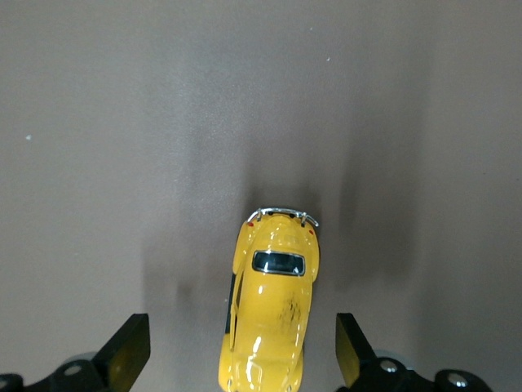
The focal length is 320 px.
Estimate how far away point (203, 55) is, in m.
0.171
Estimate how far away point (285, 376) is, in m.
0.155
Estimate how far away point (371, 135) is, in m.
0.177
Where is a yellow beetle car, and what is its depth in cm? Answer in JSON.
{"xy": [276, 257], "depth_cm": 15.1}
